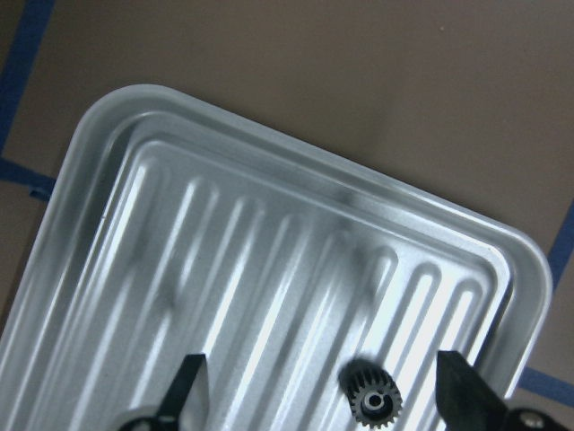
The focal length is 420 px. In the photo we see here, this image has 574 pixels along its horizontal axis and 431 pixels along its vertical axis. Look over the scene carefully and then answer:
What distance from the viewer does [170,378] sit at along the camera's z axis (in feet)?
0.579

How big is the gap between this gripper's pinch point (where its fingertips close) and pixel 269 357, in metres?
0.028

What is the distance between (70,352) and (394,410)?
0.136m

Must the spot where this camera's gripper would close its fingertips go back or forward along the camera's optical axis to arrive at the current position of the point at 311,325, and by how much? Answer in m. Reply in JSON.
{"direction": "forward", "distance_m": 0.019}

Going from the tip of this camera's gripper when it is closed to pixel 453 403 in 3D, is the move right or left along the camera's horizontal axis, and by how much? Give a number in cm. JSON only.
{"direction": "right", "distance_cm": 3.6}

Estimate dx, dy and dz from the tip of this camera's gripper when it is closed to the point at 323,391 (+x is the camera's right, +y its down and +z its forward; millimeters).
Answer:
(3, 19, 22)

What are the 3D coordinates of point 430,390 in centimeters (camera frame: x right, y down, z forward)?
(4.7, 5.8, 13.9)

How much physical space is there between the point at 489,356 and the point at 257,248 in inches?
4.49

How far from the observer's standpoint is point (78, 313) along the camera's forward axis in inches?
6.74

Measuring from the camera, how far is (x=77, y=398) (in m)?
0.174

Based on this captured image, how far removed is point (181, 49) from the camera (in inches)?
6.52

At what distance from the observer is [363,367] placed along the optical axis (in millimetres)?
182

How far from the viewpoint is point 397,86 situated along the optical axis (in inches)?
6.82

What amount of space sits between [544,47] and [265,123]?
0.123m

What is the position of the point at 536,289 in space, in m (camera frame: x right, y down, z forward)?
(0.106, 0.031, 0.177)

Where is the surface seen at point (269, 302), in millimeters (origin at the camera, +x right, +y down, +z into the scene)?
(-8, 37, 176)

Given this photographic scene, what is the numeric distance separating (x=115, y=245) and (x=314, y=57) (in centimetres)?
11.1

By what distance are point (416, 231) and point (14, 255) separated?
166mm

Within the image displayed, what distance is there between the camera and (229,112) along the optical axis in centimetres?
16.0

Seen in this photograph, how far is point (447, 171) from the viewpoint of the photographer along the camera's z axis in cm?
17.8

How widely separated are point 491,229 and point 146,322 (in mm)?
149

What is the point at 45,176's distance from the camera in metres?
0.166
